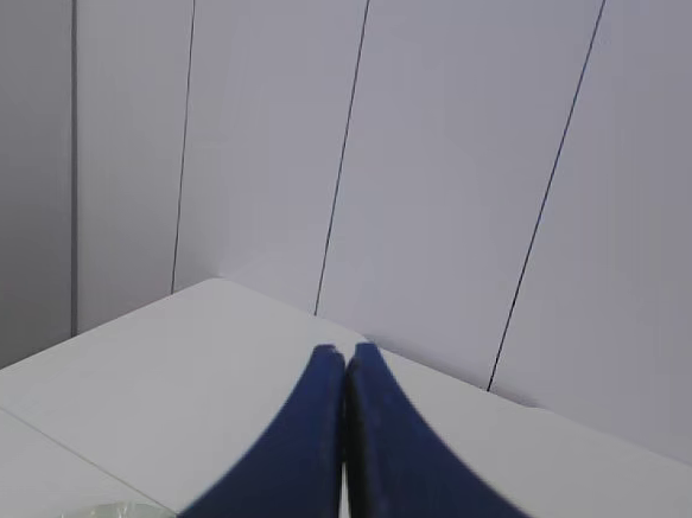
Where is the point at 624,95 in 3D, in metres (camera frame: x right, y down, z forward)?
(0.425, -0.250, 0.885)

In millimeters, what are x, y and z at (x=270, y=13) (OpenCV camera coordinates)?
(-149, -483, 1135)

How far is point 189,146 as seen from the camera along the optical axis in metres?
1.345

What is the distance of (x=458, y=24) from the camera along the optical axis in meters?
0.965

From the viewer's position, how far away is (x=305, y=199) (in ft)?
4.040

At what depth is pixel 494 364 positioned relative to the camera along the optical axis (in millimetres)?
1132

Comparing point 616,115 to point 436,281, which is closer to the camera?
point 616,115

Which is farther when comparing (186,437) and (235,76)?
(235,76)

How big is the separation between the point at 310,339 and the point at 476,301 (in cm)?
35.5

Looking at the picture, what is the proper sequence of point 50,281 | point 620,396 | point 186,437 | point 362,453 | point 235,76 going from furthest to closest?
point 50,281 > point 235,76 > point 620,396 > point 186,437 > point 362,453

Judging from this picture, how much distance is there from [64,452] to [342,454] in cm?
86.5

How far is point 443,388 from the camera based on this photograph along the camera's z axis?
1138 millimetres

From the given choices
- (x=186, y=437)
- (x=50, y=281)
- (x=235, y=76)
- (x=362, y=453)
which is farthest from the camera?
(x=50, y=281)

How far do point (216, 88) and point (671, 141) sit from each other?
879mm

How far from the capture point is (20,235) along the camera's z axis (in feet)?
4.861

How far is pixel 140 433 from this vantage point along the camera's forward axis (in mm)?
888

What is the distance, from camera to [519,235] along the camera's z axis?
102.9cm

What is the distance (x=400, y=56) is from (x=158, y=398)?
721mm

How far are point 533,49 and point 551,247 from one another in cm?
33.1

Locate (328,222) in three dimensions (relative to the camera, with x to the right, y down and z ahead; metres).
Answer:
(-0.037, -0.077, 1.219)

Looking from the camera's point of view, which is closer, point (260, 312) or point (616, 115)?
point (616, 115)

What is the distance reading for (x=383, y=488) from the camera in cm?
7.1

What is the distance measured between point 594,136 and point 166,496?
0.821 metres
